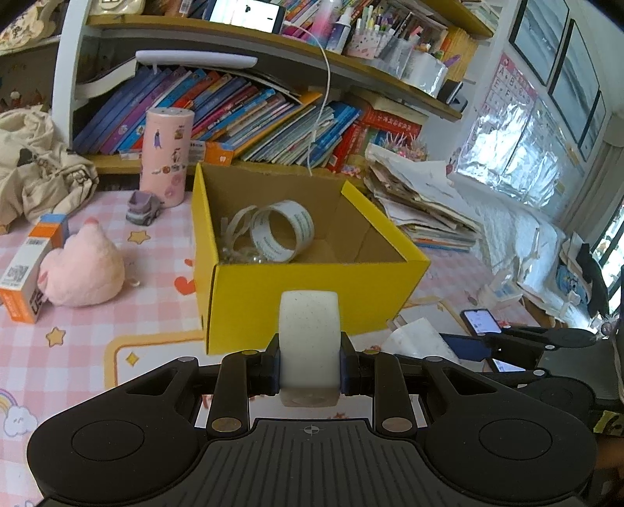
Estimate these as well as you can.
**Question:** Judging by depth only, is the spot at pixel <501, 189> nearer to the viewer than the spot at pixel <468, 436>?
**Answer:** no

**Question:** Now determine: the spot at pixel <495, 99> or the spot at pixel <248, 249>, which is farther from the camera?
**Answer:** Given the spot at pixel <495, 99> and the spot at pixel <248, 249>, the farther one from the lens is the spot at pixel <495, 99>.

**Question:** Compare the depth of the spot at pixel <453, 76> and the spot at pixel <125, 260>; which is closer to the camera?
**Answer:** Weighing the spot at pixel <453, 76> against the spot at pixel <125, 260> for camera distance, the nearer is the spot at pixel <125, 260>.

